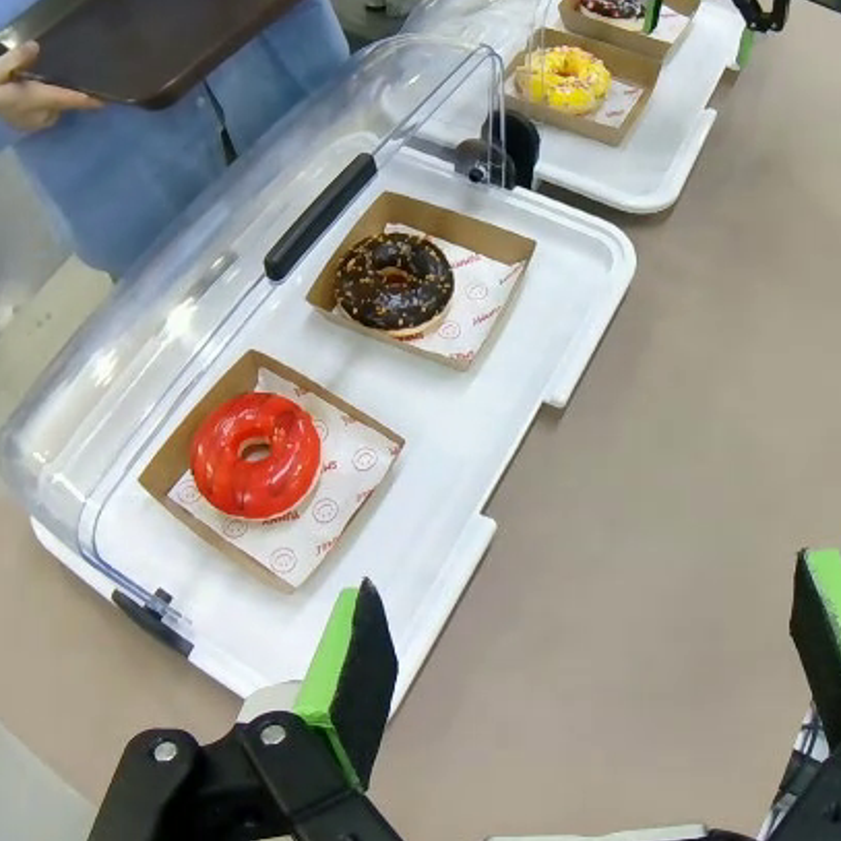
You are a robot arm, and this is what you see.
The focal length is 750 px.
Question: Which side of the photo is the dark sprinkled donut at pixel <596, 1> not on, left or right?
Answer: left

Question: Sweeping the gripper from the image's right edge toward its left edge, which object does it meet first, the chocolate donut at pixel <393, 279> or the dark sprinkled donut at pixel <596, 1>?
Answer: the dark sprinkled donut

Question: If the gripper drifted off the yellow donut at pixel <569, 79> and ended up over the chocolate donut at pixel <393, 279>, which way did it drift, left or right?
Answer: left

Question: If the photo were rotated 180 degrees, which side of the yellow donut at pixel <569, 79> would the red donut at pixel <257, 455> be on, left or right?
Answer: right

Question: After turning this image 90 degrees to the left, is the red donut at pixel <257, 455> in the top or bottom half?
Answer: bottom

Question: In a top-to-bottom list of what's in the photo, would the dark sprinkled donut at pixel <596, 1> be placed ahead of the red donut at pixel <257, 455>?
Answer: yes

